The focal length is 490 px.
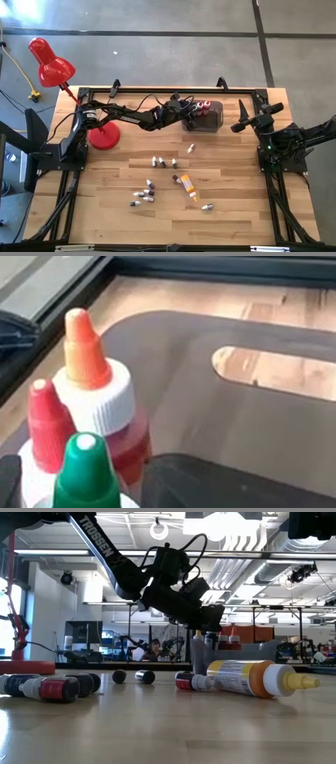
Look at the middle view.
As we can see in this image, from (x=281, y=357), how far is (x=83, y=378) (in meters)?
0.21

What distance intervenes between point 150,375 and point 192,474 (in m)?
0.09

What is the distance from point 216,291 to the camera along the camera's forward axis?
1.354 ft

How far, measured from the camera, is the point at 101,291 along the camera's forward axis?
16.71 inches

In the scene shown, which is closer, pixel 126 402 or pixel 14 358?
pixel 126 402

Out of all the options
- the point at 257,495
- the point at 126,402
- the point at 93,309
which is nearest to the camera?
the point at 126,402

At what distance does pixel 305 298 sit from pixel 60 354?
0.606 feet

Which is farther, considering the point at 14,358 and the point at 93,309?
the point at 93,309

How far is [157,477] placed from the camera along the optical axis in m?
0.10

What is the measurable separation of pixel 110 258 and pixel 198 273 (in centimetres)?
7.9

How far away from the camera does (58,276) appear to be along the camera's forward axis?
250.9cm

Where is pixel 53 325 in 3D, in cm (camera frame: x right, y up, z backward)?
(-8.7, 4.3, -36.5)

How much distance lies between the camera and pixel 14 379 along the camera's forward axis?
12.71 inches

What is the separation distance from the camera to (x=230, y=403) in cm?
30.3

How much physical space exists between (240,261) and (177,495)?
1.143 feet

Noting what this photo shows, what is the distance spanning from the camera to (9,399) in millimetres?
314

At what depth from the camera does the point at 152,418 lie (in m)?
0.30

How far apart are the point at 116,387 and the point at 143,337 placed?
0.21m

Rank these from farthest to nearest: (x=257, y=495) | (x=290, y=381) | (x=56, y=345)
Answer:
1. (x=56, y=345)
2. (x=290, y=381)
3. (x=257, y=495)

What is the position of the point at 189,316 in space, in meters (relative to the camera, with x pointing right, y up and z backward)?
(0.014, 0.049, -0.384)

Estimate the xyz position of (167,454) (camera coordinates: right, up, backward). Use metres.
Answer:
(-0.001, -0.040, -0.271)

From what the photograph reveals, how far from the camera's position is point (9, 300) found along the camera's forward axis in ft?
7.69

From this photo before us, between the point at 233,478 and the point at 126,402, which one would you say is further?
the point at 233,478
